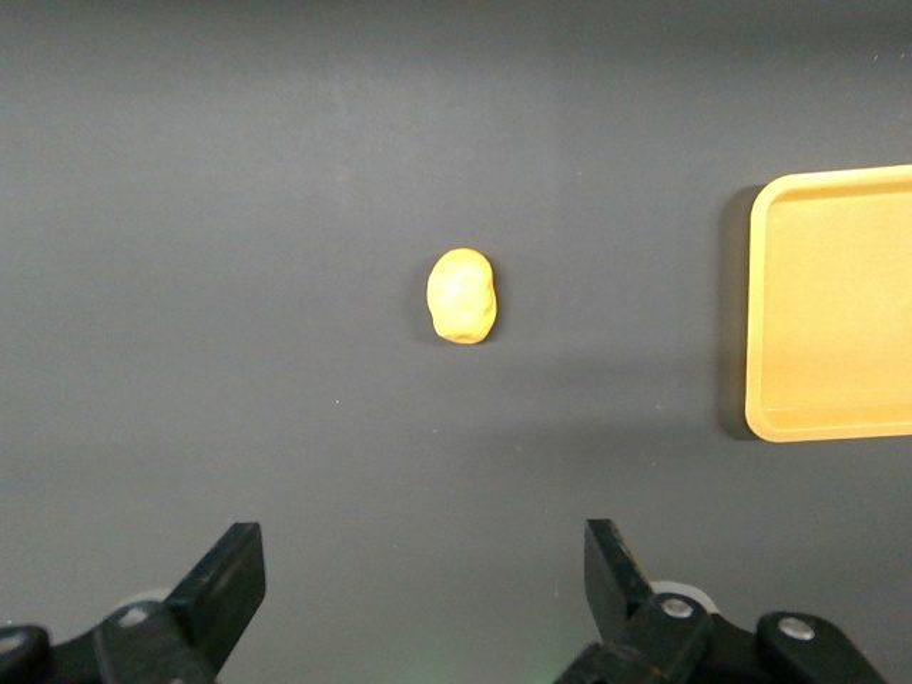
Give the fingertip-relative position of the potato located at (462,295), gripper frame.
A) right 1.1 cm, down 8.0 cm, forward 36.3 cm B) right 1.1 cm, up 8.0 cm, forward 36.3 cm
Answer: B
